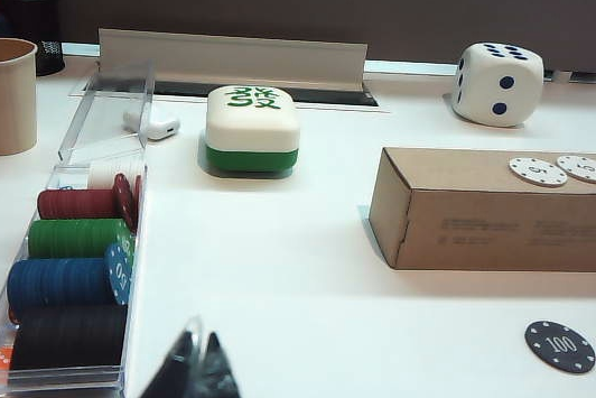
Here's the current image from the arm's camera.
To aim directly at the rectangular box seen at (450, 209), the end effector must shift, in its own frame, down.
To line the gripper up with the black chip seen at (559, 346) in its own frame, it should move 19.9 cm to the right and 17.8 cm down.
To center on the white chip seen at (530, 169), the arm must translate right.
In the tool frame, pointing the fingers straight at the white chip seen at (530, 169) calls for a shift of 21.1 cm to the right and 11.3 cm down.
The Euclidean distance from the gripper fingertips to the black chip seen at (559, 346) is 30.7 cm.
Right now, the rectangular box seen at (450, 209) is 29.3 cm from the gripper tips.
